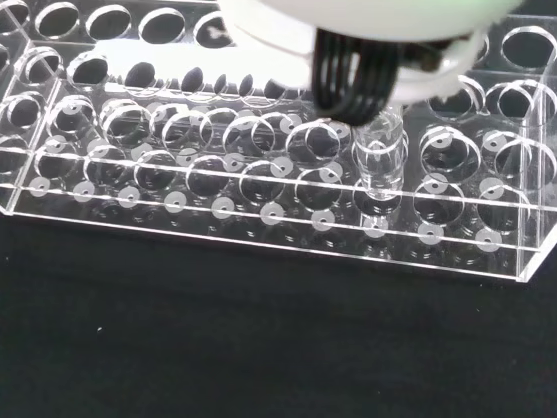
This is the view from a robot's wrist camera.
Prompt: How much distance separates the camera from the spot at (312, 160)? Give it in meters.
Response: I'd estimate 0.284 meters.

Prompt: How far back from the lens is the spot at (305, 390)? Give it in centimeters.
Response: Estimated at 24.8 centimeters.

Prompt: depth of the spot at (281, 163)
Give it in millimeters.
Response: That's 285 millimeters.

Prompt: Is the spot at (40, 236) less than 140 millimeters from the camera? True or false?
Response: false

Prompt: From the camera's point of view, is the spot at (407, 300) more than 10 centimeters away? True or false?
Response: true

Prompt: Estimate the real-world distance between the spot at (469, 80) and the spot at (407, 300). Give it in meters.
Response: The distance is about 0.104 meters.

